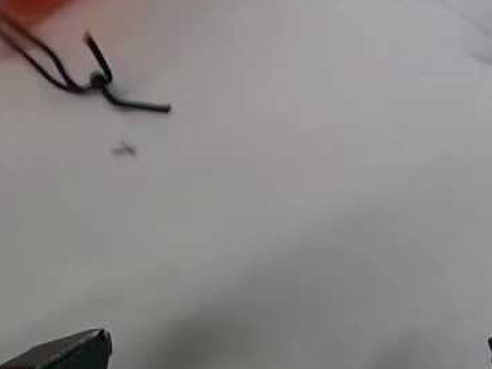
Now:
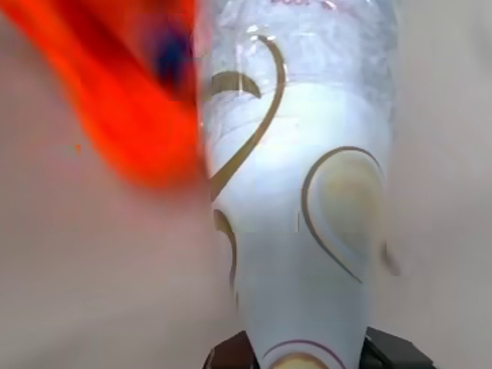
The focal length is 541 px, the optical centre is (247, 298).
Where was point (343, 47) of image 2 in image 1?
out of view
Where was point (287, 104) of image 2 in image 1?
out of view
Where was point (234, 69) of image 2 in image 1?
out of view
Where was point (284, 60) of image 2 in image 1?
out of view
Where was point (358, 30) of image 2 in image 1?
out of view
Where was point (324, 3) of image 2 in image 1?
out of view
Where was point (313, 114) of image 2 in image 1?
out of view
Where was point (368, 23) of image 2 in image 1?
out of view
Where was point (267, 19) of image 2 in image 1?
out of view
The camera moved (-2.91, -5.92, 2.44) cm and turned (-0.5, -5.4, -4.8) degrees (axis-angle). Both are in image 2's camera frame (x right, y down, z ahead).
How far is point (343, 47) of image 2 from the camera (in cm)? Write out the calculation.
In image 1: out of view, so can't triangulate
Depth ≈ 8.3 cm
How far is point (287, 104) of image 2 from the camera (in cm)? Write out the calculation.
In image 1: out of view, so can't triangulate
Depth ≈ 7.8 cm
